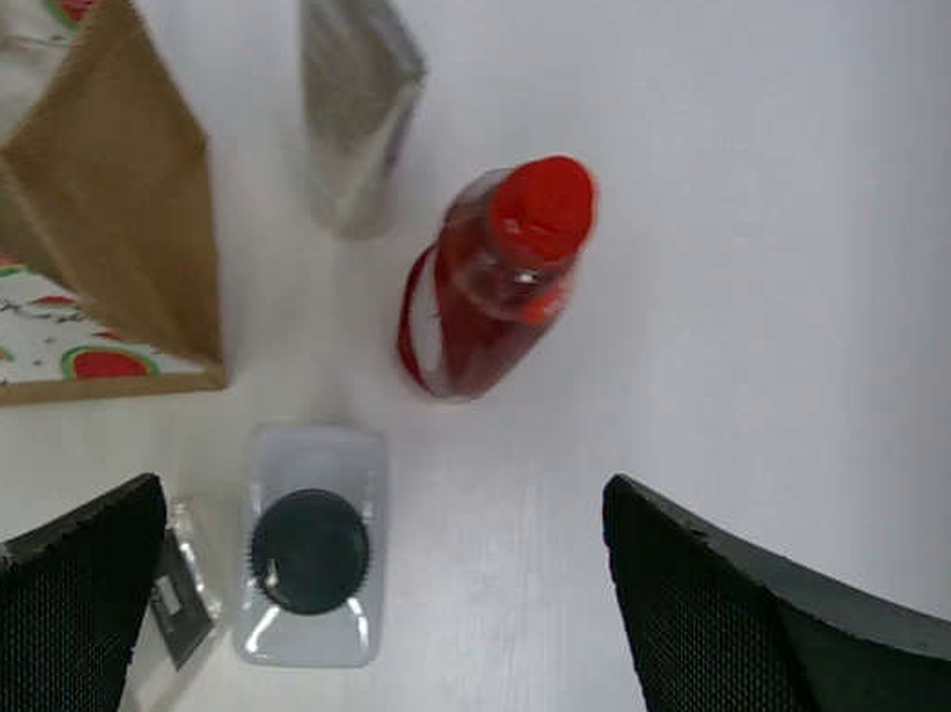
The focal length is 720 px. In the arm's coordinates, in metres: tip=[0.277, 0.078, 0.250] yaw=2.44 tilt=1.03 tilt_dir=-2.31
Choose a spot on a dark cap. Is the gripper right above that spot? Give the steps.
Dark cap: pixel (311, 565)
Spot straight below the gripper: (366, 491)
Gap right in the image ≈ -0.015 m
Gap up in the image ≈ -0.021 m
Image right, in the arm's axes = (cos(yaw), sin(yaw)) = (cos(2.44), sin(2.44)) = (-0.764, 0.645)
Image up, in the arm's axes = (-sin(yaw), cos(yaw)) = (-0.645, -0.764)
Move = gap right · image right + gap up · image up = -0.015 · (-0.764, 0.645) + (-0.021) · (-0.645, -0.764) = (0.025, 0.006) m
Goal = tip + move = (0.277, 0.078) + (0.025, 0.006) = (0.302, 0.084) m
Distance to move = √(0.025² + 0.006²) = 0.026 m
Lined up (within 0.02 m)? 0.026 ≥ 0.02, so no
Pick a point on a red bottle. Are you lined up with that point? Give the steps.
Red bottle: pixel (499, 283)
Spot straight below the gripper: (366, 491)
Gap right in the image ≈ 0.040 m
Gap up in the image ≈ 0.064 m
Image right, in the arm's axes = (cos(yaw), sin(yaw)) = (cos(2.44), sin(2.44)) = (-0.764, 0.645)
Image up, in the arm's axes = (-sin(yaw), cos(yaw)) = (-0.645, -0.764)
Move = gap right · image right + gap up · image up = 0.040 · (-0.764, 0.645) + 0.064 · (-0.645, -0.764) = (-0.072, -0.023) m
Goal = tip + move = (0.277, 0.078) + (-0.072, -0.023) = (0.205, 0.055) m
Distance to move = √((-0.072)² + (-0.023)²) = 0.076 m
Lined up (within 0.02 m)? 0.076 ≥ 0.02, so no
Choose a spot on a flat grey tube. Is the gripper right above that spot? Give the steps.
Flat grey tube: pixel (356, 94)
Spot straight below the gripper: (366, 491)
Gap right in the image ≈ -0.005 m
Gap up in the image ≈ 0.136 m
Image right, in the arm's axes = (cos(yaw), sin(yaw)) = (cos(2.44), sin(2.44)) = (-0.764, 0.645)
Image up, in the arm's axes = (-sin(yaw), cos(yaw)) = (-0.645, -0.764)
Move = gap right · image right + gap up · image up = -0.005 · (-0.764, 0.645) + 0.136 · (-0.645, -0.764) = (-0.084, -0.107) m
Goal = tip + move = (0.277, 0.078) + (-0.084, -0.107) = (0.193, -0.029) m
Distance to move = √((-0.084)² + (-0.107)²) = 0.136 m
Lined up (within 0.02 m)? 0.136 ≥ 0.02, so no
